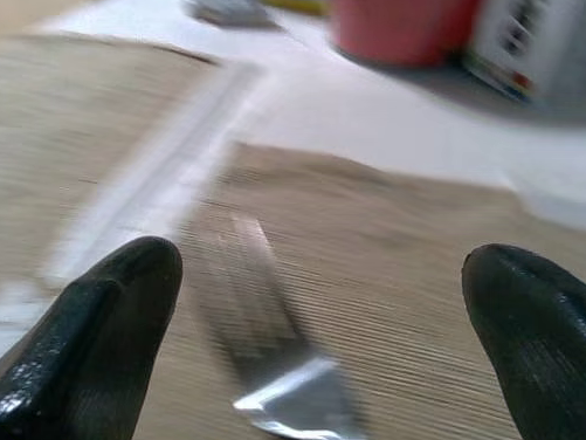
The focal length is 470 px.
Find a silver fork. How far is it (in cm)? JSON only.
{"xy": [296, 396], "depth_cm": 12.1}
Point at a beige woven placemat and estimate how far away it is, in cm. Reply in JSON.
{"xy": [371, 243], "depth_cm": 16.4}
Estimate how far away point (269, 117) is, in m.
0.235
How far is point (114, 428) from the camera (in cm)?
7.0
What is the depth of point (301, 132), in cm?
22.3
